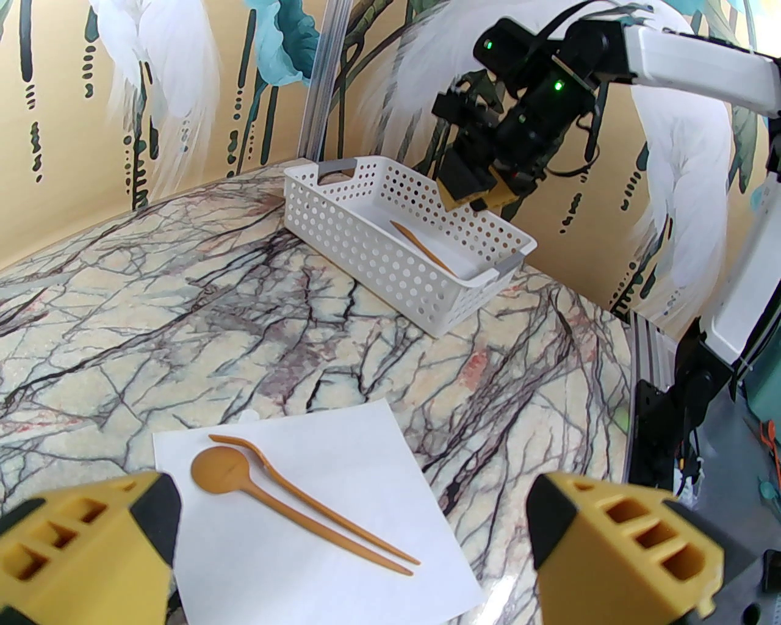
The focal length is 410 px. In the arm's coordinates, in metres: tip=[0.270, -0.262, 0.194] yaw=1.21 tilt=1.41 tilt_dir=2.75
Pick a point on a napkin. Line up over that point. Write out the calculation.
Napkin: at (245, 565)
Spot straight below the gripper: (292, 604)
Gap right in the picture ~ -0.031 m
Gap up in the picture ~ 0.025 m
Picture right, in the arm's axes = (cos(yaw), sin(yaw)) = (cos(1.21), sin(1.21)) = (0.353, 0.936)
Picture up, in the arm's axes = (-sin(yaw), cos(yaw)) = (-0.936, 0.353)
Move = gap right * picture right + gap up * picture up = -0.031 * (0.353, 0.936) + 0.025 * (-0.936, 0.353) = (-0.034, -0.020) m
Target = tip + move = (0.270, -0.262) + (-0.034, -0.020) = (0.236, -0.282) m
Distance to move = sqrt((-0.034)**2 + (-0.020)**2) = 0.039 m
Lined up before the move (within 0.02 m)? 0.039 >= 0.02, so no
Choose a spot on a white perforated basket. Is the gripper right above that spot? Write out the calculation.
White perforated basket: at (345, 218)
Spot straight below the gripper: (292, 604)
Gap right in the picture ~ 0.030 m
Gap up in the picture ~ 0.376 m
Picture right, in the arm's axes = (cos(yaw), sin(yaw)) = (cos(1.21), sin(1.21)) = (0.353, 0.936)
Picture up, in the arm's axes = (-sin(yaw), cos(yaw)) = (-0.936, 0.353)
Move = gap right * picture right + gap up * picture up = 0.030 * (0.353, 0.936) + 0.376 * (-0.936, 0.353) = (-0.341, 0.161) m
Target = tip + move = (0.270, -0.262) + (-0.341, 0.161) = (-0.071, -0.101) m
Distance to move = sqrt((-0.341)**2 + 0.161**2) = 0.377 m
Lined up (within 0.02 m)? 0.377 >= 0.02, so no
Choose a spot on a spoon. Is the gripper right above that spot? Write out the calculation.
Spoon: at (218, 469)
Spot straight below the gripper: (292, 604)
Gap right in the picture ~ -0.056 m
Gap up in the picture ~ 0.092 m
Picture right, in the arm's axes = (cos(yaw), sin(yaw)) = (cos(1.21), sin(1.21)) = (0.353, 0.936)
Picture up, in the arm's axes = (-sin(yaw), cos(yaw)) = (-0.936, 0.353)
Move = gap right * picture right + gap up * picture up = -0.056 * (0.353, 0.936) + 0.092 * (-0.936, 0.353) = (-0.106, -0.020) m
Target = tip + move = (0.270, -0.262) + (-0.106, -0.020) = (0.164, -0.282) m
Distance to move = sqrt((-0.106)**2 + (-0.020)**2) = 0.108 m
Lined up (within 0.02 m)? 0.108 >= 0.02, so no
